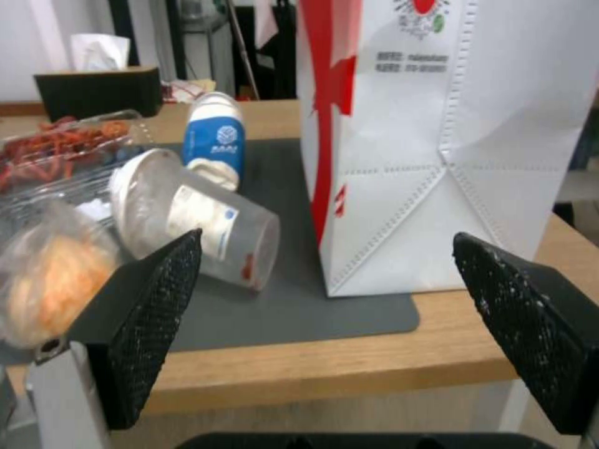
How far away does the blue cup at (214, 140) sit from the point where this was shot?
Approximately 44.2 centimetres.

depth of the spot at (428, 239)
Approximately 26.3 centimetres.

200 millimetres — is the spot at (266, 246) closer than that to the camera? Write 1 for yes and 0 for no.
0

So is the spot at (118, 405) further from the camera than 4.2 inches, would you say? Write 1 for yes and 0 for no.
0

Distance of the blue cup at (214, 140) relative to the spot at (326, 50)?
Approximately 24.2 centimetres.

